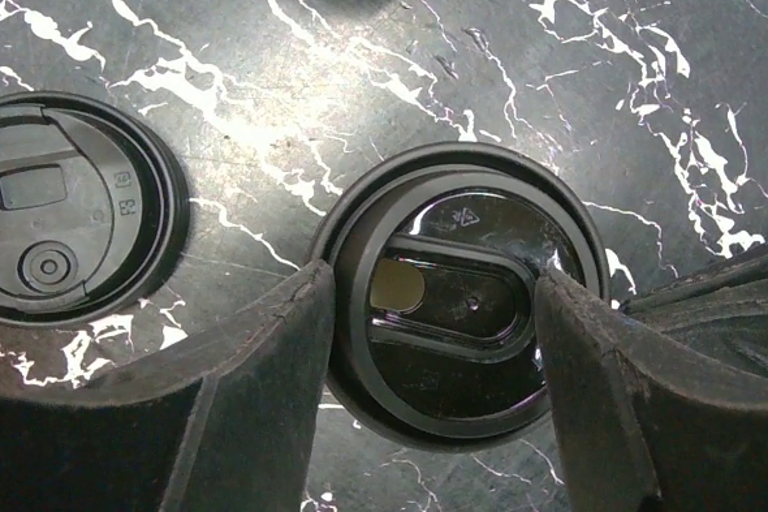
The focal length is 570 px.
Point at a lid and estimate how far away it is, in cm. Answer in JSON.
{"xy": [51, 213], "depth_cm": 19.7}
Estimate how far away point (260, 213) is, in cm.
25.1
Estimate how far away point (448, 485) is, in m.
0.274
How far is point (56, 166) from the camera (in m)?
0.199
